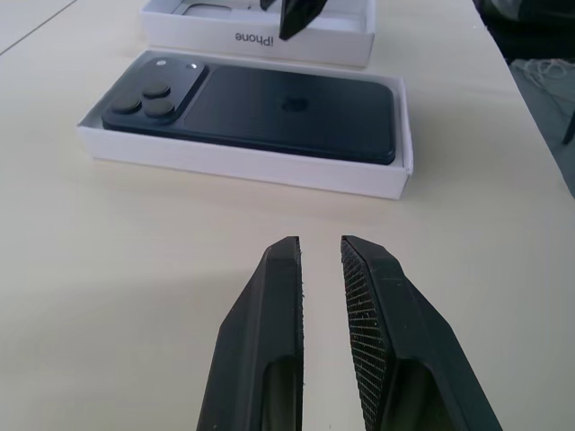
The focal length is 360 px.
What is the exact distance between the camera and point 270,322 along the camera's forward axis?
0.203 ft

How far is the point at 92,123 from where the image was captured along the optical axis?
0.20m

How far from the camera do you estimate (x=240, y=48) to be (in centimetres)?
27.8

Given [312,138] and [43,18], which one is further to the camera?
[43,18]

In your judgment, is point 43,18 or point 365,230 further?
point 43,18

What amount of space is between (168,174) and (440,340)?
178mm

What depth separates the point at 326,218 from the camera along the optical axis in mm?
188

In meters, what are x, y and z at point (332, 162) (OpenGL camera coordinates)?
(0.023, 0.027, -0.179)

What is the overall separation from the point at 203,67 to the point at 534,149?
0.22 meters

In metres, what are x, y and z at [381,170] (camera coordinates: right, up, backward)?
(0.047, 0.024, -0.179)

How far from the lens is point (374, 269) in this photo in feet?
0.24

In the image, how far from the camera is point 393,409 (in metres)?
0.06

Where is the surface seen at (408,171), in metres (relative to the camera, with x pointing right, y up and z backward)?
(0.061, 0.023, -0.178)

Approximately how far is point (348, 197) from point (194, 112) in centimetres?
9.6

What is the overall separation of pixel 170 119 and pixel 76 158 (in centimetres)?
7.0

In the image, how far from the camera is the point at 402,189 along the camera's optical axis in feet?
0.62

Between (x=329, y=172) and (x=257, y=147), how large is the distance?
0.04 metres

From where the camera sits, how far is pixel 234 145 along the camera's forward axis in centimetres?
18.3

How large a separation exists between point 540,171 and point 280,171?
16.4 centimetres

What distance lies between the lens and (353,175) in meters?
0.18
